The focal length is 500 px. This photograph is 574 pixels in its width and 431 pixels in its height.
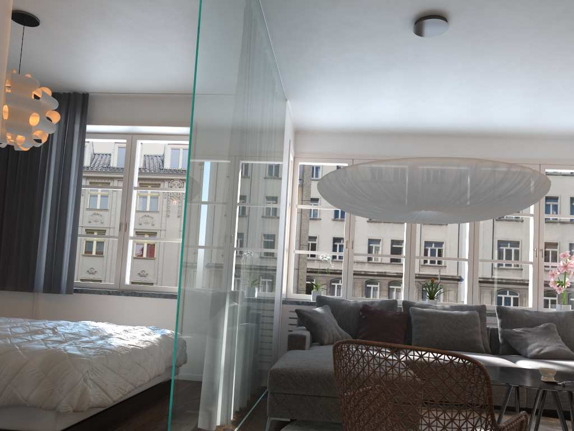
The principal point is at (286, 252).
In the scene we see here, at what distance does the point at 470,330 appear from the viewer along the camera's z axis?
4640mm

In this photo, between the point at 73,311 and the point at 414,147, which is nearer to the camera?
the point at 73,311

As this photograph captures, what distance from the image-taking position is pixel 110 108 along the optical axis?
5097 mm

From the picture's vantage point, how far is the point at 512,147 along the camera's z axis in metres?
5.57

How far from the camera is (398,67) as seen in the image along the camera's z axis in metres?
4.08

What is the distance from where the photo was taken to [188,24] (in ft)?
11.8

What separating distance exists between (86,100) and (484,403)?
4.70 meters

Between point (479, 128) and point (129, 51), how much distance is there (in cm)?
365

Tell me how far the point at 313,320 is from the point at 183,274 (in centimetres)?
275

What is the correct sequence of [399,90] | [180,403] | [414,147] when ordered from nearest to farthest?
[180,403] < [399,90] < [414,147]

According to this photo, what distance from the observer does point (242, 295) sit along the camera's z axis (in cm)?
315

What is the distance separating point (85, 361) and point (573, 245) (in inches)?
2142

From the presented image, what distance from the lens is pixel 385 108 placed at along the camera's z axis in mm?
4973

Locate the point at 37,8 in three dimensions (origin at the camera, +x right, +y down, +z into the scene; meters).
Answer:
(-1.76, -1.73, 3.50)

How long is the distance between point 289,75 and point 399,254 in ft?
185

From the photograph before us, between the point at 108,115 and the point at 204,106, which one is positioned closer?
the point at 204,106

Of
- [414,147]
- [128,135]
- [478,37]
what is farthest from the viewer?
[414,147]

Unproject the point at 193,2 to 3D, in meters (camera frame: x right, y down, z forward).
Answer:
(-0.63, -1.68, 3.32)

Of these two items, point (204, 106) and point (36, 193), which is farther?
point (36, 193)

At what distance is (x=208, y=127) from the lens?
2192 mm

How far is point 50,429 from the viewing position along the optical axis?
7.77 ft

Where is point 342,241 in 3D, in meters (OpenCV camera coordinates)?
(7.01, -1.48, 62.34)

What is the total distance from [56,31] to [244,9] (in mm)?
1870
